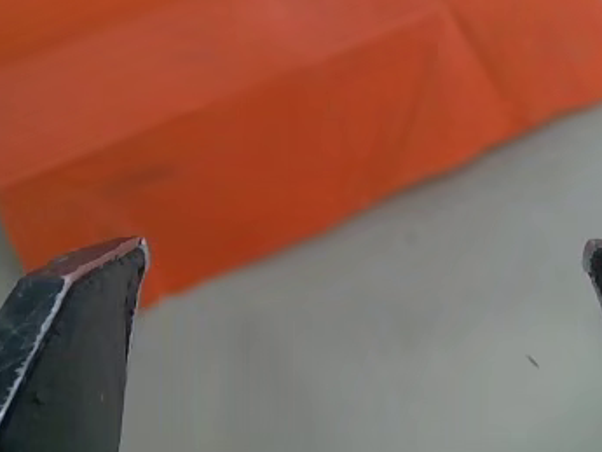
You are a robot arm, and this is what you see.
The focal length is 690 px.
farther from lens, pixel (400, 239) or pixel (42, 292): pixel (400, 239)
pixel (42, 292) ↔ pixel (468, 4) distance: 13.2 centimetres
pixel (468, 4) camera depth: 16.8 centimetres
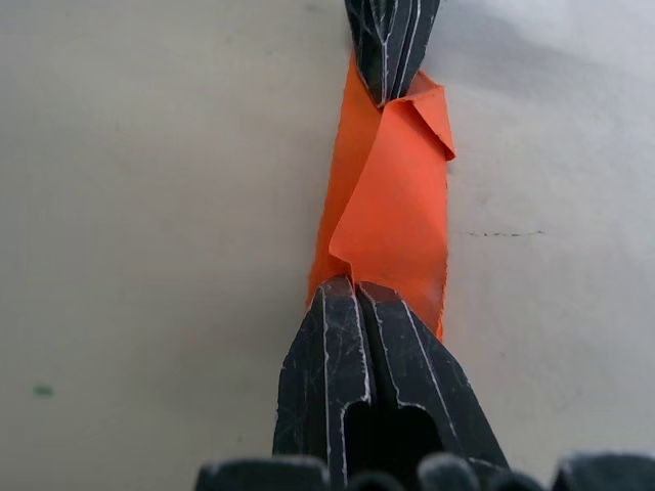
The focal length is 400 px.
farther from lens, pixel (104, 333) or the paper at (394, 210): the paper at (394, 210)
the paper at (394, 210) ↔ pixel (279, 178) distance: 3.5 centimetres
pixel (279, 178) camera depth: 11.9 centimetres
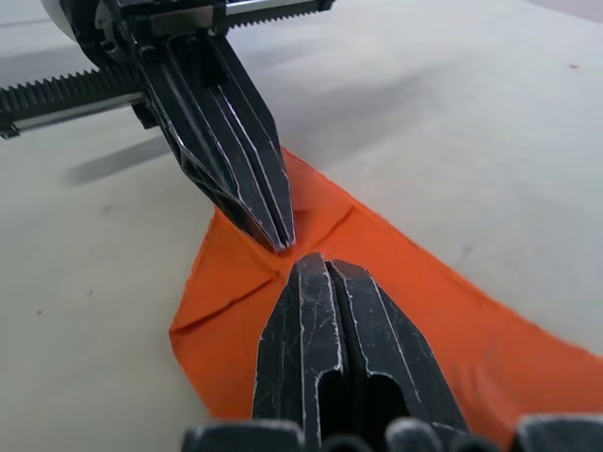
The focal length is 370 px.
farther from lens, pixel (338, 85) or the paper at (240, 325): pixel (338, 85)
pixel (48, 357) ↔ the paper at (240, 325) distance: 4.8 centimetres
pixel (168, 120) camera depth: 10.3 centimetres
